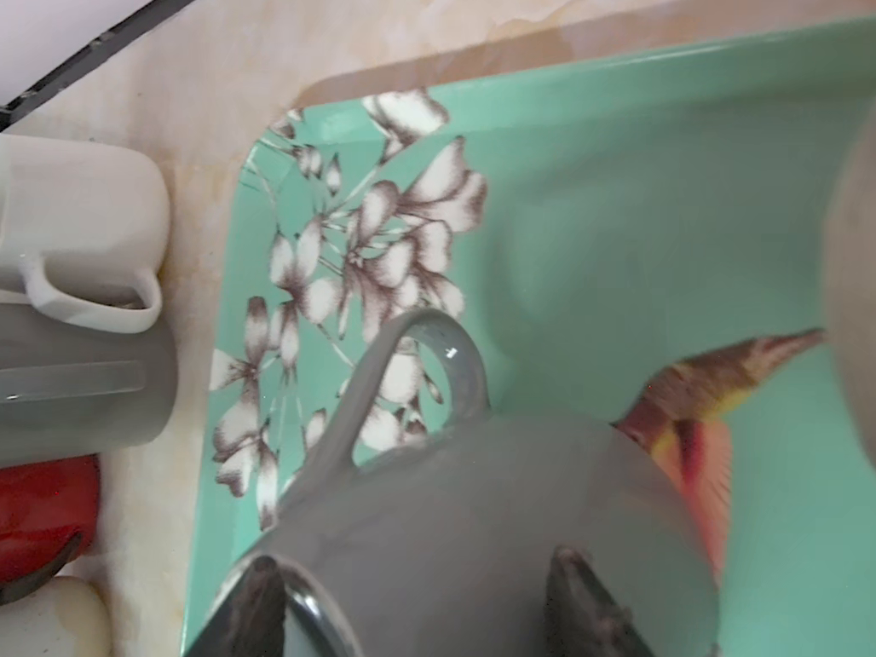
The gap from the gripper tips to the handle at pixel 67,308 is around 27 cm.
The TCP must translate sideways to align with the tray at pixel 624,187, by 6 cm to the right.
To line the gripper up with the dark grey mug at pixel 21,389, it needs to move 17 cm to the left.
Depth-wise, along the approach, the tray at pixel 624,187 lies in front of the fingers by 10 cm.
For the fingertips to be even with the dark grey mug at pixel 21,389, the arm must advance 14 cm.
